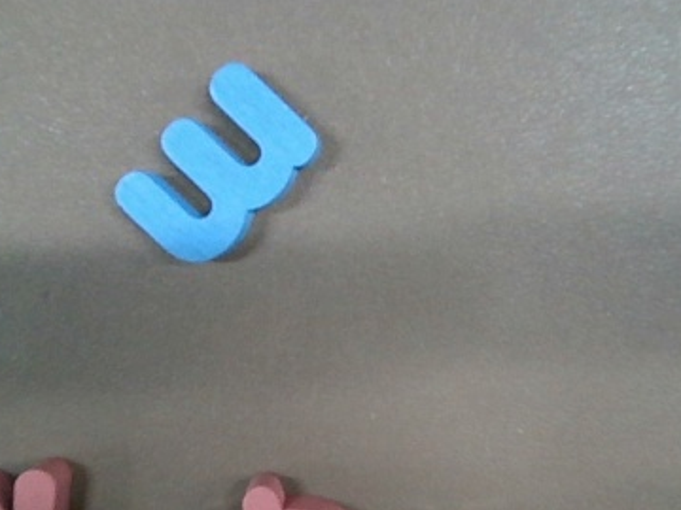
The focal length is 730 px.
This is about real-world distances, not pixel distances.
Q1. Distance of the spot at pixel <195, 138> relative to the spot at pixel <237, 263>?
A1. 26 millimetres

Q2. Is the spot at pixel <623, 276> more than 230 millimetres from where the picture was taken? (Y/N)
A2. N

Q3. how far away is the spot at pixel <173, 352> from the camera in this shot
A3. 153 millimetres

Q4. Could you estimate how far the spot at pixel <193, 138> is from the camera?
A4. 142 millimetres

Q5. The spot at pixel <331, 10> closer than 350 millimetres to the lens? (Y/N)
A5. Y

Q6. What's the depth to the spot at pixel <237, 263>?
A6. 151 millimetres

